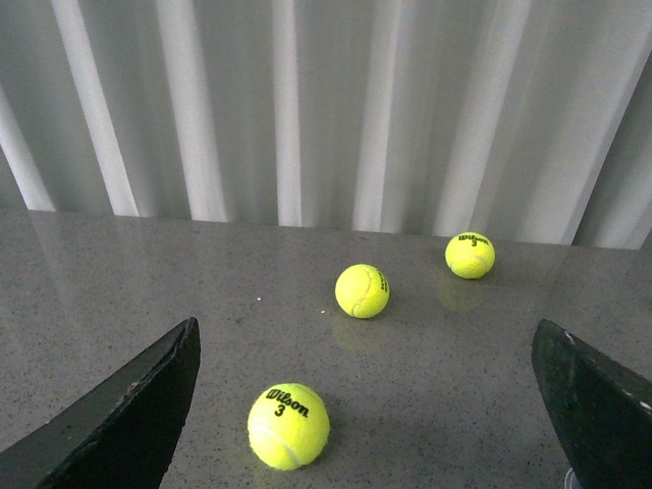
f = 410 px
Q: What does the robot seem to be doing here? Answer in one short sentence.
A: It seems to be getting ready to pick up tennis balls.
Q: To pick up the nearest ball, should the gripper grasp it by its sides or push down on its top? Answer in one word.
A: Sides
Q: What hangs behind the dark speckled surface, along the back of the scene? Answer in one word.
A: Curtain
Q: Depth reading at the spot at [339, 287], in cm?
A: Approx. 49 cm
